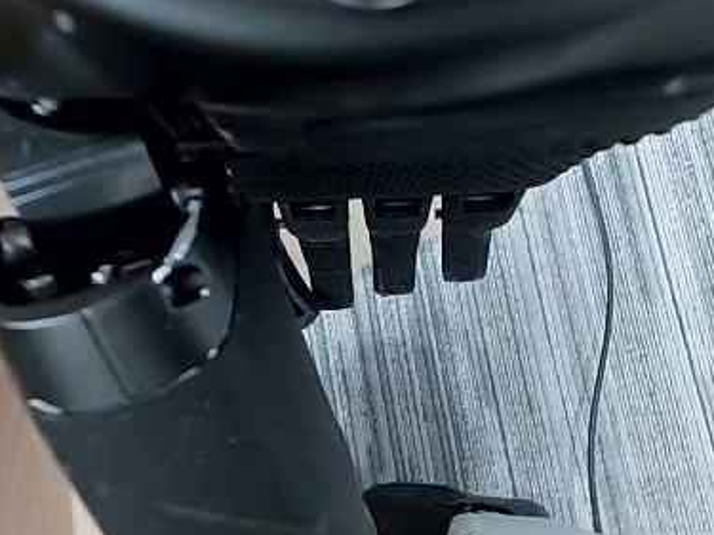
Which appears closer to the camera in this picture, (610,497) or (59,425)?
(59,425)

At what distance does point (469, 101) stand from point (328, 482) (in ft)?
0.20

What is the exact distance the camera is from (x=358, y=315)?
2.123 feet

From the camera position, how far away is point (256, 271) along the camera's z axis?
7.5 cm

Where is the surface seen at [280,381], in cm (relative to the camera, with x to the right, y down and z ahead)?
(-1.1, 1.6, 7.9)

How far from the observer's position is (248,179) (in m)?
0.07

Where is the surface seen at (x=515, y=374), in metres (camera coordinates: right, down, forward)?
(0.163, 0.112, 0.593)

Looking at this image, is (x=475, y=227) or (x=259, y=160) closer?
(x=259, y=160)

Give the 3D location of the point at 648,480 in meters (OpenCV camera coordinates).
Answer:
(0.280, 0.205, 0.540)

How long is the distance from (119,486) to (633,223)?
62.0 centimetres

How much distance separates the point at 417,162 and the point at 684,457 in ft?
1.96

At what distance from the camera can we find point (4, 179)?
0.210ft

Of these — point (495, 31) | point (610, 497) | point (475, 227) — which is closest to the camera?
point (495, 31)

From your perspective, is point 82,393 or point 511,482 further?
point 511,482

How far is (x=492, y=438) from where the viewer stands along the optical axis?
58.1cm

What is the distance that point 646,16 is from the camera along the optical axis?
50 millimetres

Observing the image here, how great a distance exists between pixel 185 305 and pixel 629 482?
591 millimetres

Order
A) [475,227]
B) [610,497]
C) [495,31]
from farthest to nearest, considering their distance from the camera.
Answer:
[610,497] → [475,227] → [495,31]

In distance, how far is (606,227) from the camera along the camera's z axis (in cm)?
61.0

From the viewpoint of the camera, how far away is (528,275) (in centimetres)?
61.6

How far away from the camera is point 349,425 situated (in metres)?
0.62

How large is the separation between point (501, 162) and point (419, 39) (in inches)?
0.85
